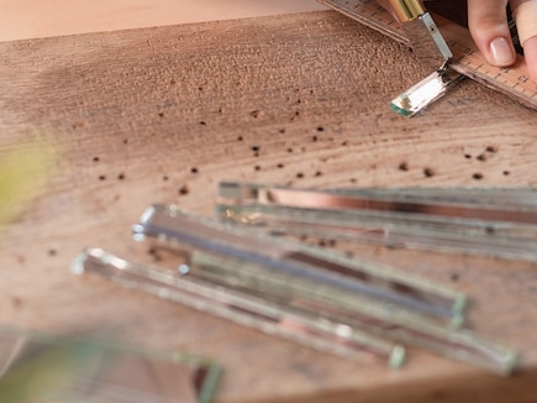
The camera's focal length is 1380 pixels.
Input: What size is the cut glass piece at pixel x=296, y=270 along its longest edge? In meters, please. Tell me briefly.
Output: 0.115 meters end to end.
